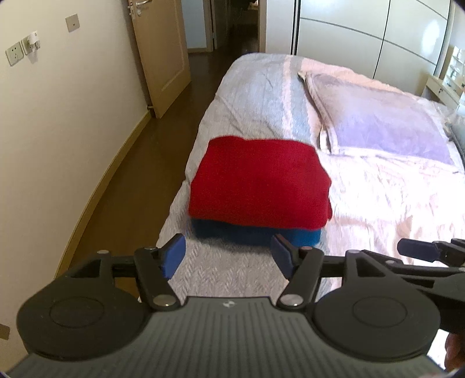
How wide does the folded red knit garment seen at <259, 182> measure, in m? 0.27m
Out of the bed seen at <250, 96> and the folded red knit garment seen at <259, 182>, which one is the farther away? the bed
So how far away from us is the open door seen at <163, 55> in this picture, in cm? 149cm
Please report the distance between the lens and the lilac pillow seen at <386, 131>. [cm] 60cm
